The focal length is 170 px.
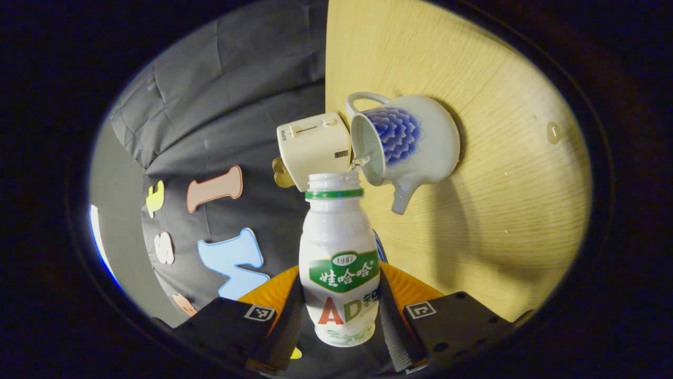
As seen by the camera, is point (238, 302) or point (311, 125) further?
point (311, 125)

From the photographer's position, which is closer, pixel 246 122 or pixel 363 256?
pixel 363 256

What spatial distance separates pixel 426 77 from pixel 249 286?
732 millimetres

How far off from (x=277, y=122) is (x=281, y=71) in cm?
24.6

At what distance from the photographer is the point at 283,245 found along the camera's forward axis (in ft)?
1.674

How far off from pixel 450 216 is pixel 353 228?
12.5 centimetres

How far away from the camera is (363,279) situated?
0.315ft

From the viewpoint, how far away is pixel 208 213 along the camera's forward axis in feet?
1.743

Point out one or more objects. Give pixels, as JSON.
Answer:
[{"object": "white teapot", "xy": [420, 145]}, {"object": "white water bottle", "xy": [339, 263]}]

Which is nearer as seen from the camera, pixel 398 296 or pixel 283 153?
pixel 398 296

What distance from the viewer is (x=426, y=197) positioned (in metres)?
0.191

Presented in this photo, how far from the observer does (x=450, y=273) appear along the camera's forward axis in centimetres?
15.4

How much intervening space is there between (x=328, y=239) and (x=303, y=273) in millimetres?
36

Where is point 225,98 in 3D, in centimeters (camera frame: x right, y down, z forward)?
(-42.8, -40.5, 44.0)

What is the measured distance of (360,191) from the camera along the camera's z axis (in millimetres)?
106

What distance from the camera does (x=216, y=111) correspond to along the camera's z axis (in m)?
0.504

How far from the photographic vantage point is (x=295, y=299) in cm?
8.6

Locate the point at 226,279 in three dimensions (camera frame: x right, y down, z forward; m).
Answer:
(-0.423, 0.378, 0.452)
